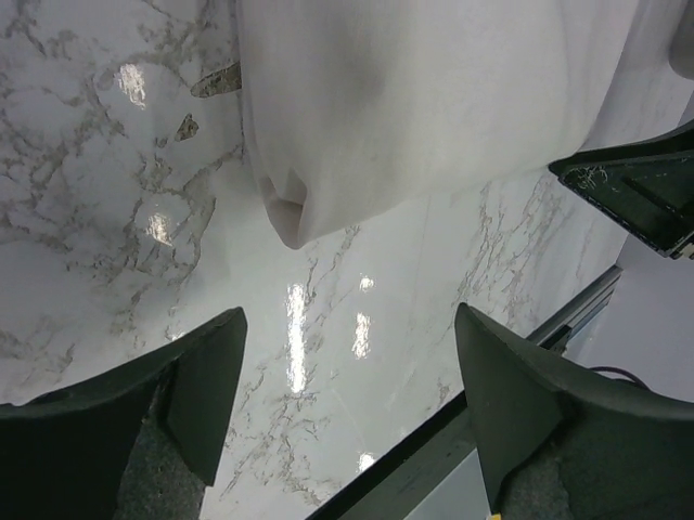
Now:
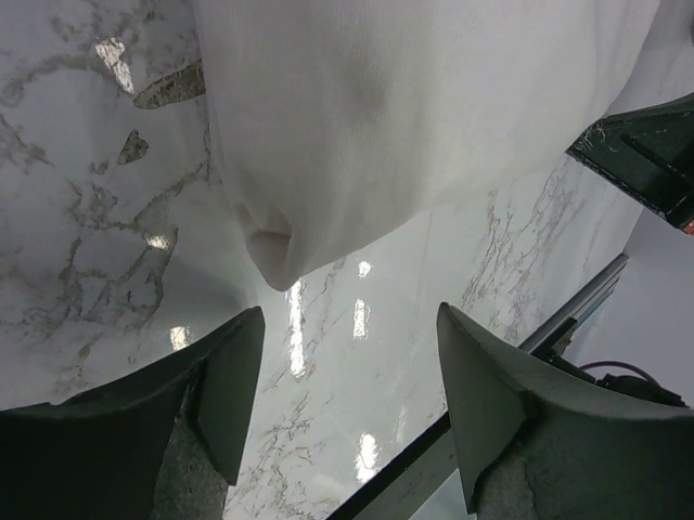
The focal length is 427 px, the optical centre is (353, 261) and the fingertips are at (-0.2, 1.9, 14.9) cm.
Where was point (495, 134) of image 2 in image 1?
[482, 130]
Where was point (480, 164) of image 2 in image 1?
[470, 155]
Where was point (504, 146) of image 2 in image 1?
[488, 141]
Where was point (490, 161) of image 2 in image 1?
[479, 154]
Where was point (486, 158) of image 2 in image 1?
[475, 150]
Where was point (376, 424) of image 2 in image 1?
[377, 408]
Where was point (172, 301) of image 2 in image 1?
[206, 263]
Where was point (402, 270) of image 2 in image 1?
[402, 257]
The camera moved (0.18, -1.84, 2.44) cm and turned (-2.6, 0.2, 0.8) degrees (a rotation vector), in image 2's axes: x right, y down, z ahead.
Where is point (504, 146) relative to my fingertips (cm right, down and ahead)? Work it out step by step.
Same point in image 1: (488, 141)
Lens distortion: small
Without the rotation = (488, 141) rotated by (2.6, -0.2, -0.8) degrees = (486, 118)
Shift in y = 118 - 146 = -28 px
Pixels from centre = 118 - 261 = -143 px
Depth = (focal length · move down - pixels from centre · move ahead) / shift = (427 · (-1.84) - (-143) · 2.44) / (-28) = (-785.68 - (-348.92)) / (-28) = -436.76 / (-28) = 15.6 cm
Right of the camera = (x - centre x) · depth / focal length = (504 - 353) · 15.6 / 427 = 5.5 cm
Down from the camera = (y - centre y) · depth / focal length = (146 - 261) · 15.6 / 427 = -4.2 cm
Offset = (right, down, depth) - fingertips = (5.5, -4.2, 15.6) - (-0.2, 1.9, 14.9) = (5.7, -6.1, 0.7) cm
Between the fingers? no
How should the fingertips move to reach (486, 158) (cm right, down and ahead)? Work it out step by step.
Same point in image 1: (475, 150)
Lens distortion: small
Without the rotation = (475, 150) rotated by (2.6, -0.2, -0.8) degrees = (473, 127)
Shift in y = 127 - 158 = -31 px
Pixels from centre = 127 - 261 = -134 px
Depth = (focal length · move down - pixels from centre · move ahead) / shift = (427 · (-1.84) - (-134) · 2.44) / (-31) = (-785.68 - (-326.96)) / (-31) = -458.72 / (-31) = 14.8 cm
Right of the camera = (x - centre x) · depth / focal length = (486 - 353) · 14.8 / 427 = 4.6 cm
Down from the camera = (y - centre y) · depth / focal length = (158 - 261) · 14.8 / 427 = -3.6 cm
Offset = (right, down, depth) - fingertips = (4.6, -3.6, 14.8) - (-0.2, 1.9, 14.9) = (4.8, -5.5, -0.1) cm
Between the fingers? no
